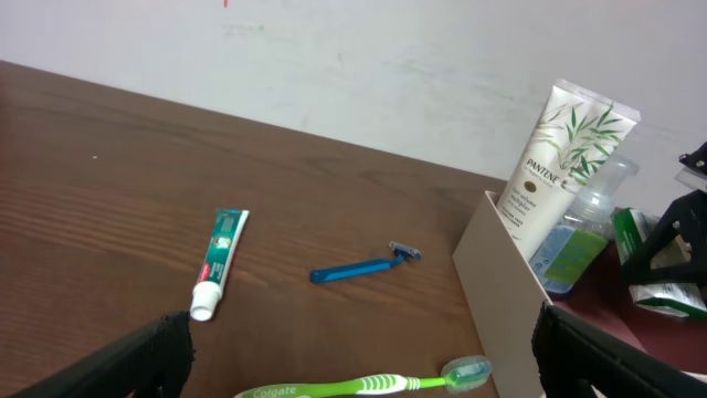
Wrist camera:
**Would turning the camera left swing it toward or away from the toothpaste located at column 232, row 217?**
toward

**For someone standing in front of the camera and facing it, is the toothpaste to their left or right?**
right

